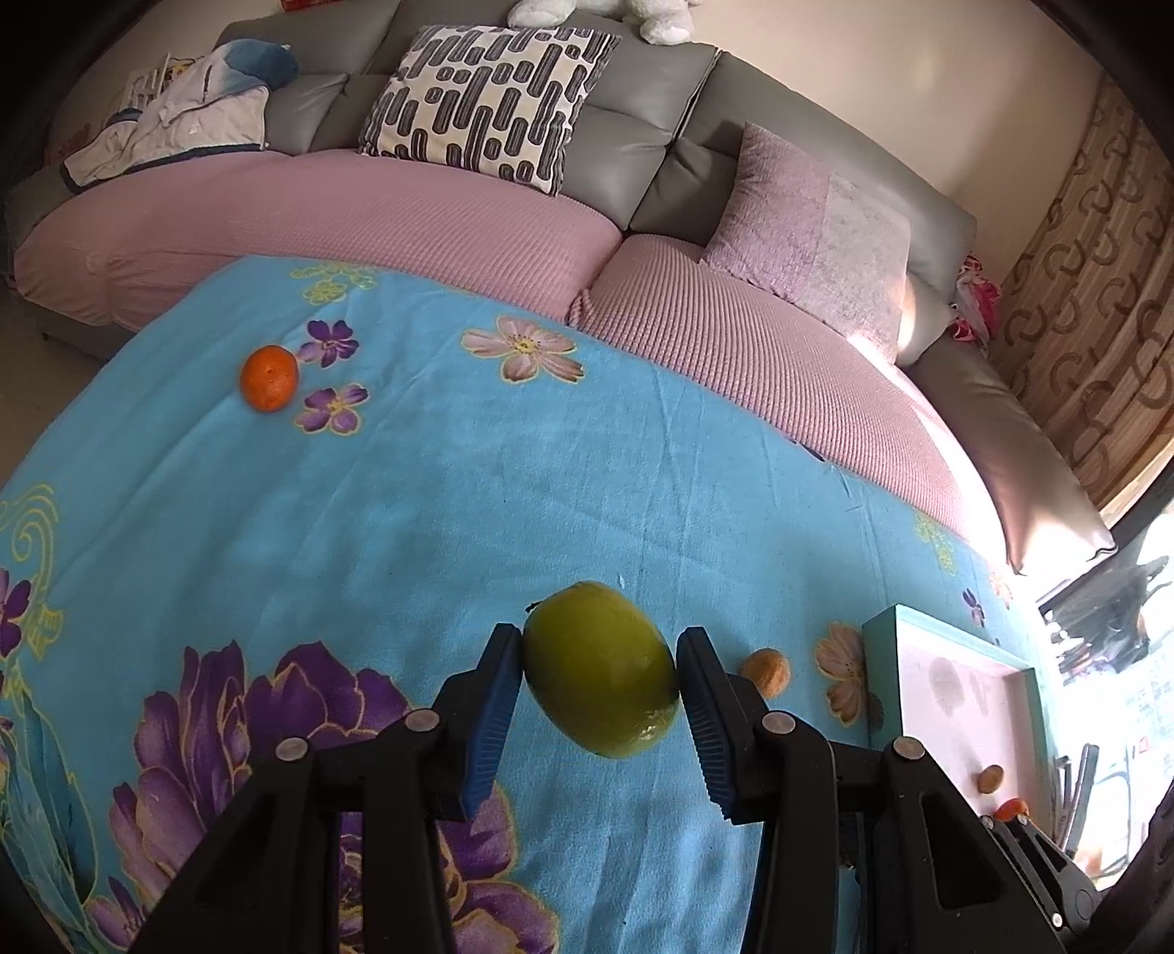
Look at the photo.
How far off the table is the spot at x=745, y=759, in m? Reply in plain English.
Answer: Its height is 0.111 m.
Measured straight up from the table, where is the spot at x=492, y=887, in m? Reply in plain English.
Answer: Its height is 0.000 m.
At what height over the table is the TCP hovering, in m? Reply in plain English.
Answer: The tips are 0.059 m up.
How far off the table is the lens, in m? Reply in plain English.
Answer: The camera is at 0.176 m.
